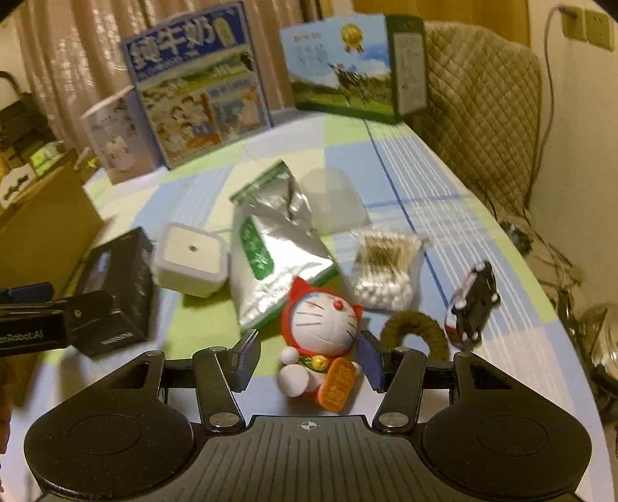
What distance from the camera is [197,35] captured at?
0.34 metres

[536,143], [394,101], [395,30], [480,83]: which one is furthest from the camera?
[536,143]

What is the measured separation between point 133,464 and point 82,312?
21.6cm

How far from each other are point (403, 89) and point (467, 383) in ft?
1.61

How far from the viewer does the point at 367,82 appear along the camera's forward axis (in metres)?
0.42

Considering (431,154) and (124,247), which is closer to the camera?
(124,247)

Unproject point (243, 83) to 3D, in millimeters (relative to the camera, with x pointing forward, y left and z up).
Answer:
(443, 119, 339)

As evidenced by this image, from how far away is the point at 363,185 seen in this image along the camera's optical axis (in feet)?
1.07

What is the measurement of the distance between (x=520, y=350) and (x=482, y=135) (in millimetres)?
655

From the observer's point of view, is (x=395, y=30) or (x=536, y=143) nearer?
(x=395, y=30)

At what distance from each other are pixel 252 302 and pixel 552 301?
25.56 inches

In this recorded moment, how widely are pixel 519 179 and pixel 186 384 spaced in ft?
2.96

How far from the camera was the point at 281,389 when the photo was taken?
0.14 metres

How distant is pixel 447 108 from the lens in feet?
1.76

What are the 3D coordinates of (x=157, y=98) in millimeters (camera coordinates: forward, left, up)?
(389, 263, 295)

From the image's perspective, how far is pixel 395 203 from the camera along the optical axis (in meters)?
0.29

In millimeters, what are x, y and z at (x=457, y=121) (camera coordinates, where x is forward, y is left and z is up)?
(558, -358, 351)

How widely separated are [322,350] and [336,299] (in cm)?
3.1

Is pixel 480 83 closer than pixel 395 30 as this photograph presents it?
No

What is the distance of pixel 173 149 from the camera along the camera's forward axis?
465 mm

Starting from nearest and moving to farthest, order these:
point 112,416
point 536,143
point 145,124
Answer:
point 112,416 → point 145,124 → point 536,143

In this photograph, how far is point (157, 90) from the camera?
0.38 metres

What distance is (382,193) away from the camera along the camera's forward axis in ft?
1.01
